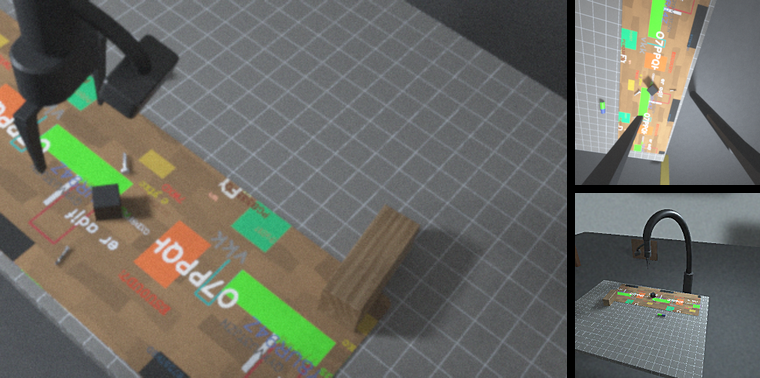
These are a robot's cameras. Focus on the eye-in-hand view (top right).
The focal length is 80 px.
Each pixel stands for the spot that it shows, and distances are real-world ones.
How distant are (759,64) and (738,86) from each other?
1.051 ft

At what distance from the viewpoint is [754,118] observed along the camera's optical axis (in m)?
1.249

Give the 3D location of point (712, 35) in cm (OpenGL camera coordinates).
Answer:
(46.8, 59.5, -88.5)

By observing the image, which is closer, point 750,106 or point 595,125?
point 595,125

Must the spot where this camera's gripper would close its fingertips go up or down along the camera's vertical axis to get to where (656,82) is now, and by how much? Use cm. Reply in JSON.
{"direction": "up", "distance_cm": 6.7}

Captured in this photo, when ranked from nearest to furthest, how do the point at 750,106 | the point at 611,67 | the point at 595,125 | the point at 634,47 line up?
the point at 634,47
the point at 611,67
the point at 595,125
the point at 750,106

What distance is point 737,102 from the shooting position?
3.802 ft

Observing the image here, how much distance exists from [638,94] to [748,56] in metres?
1.275

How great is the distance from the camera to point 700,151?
4.801 ft

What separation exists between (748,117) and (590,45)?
1.803m

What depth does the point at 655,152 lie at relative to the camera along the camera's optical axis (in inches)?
17.25

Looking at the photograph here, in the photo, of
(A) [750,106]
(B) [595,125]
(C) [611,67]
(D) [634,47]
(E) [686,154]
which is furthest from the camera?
(E) [686,154]

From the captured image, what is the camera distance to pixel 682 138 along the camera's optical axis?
1.354 meters

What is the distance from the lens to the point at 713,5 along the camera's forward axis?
0.244 m

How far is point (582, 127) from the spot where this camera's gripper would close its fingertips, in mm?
495

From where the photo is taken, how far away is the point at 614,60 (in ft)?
0.944

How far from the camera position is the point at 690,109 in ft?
3.867

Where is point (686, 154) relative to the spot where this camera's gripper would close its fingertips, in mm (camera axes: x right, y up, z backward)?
(317, -1049, -1378)

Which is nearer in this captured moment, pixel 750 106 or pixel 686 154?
pixel 750 106

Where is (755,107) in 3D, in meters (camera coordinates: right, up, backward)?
(1.233, -0.216, -1.191)

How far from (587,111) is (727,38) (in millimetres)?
1284

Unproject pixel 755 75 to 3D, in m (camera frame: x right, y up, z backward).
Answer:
(1.076, 0.208, -1.035)

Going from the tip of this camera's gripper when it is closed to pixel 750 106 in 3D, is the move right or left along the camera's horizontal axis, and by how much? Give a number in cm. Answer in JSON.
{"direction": "right", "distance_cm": 114.5}

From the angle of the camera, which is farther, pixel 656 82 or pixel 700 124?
pixel 700 124

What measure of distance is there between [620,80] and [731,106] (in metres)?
1.387

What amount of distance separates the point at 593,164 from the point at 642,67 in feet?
7.358

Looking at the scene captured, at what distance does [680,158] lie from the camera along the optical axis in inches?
59.84
